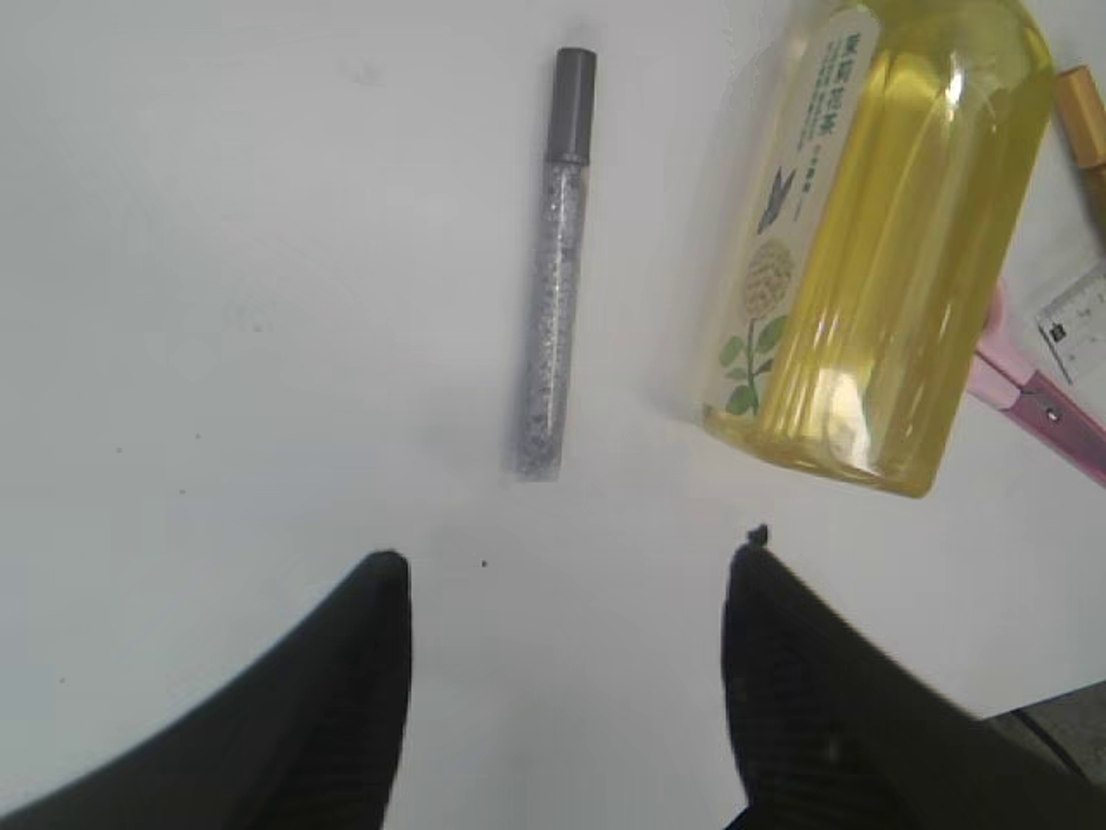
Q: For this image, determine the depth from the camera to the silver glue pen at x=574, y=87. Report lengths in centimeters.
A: The silver glue pen at x=574, y=87 sits about 24.7 centimeters away.
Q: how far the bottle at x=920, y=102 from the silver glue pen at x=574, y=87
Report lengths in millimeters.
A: It comes to 93 millimeters.
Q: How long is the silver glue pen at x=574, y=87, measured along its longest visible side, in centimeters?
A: My estimate is 12.7 centimeters.
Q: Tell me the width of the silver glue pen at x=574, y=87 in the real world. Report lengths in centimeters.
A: Somewhere near 1.3 centimeters.
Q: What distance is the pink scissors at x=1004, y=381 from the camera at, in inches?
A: About 11.6 inches from the camera.
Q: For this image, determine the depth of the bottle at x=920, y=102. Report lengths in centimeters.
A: I'd say 22.2 centimeters.
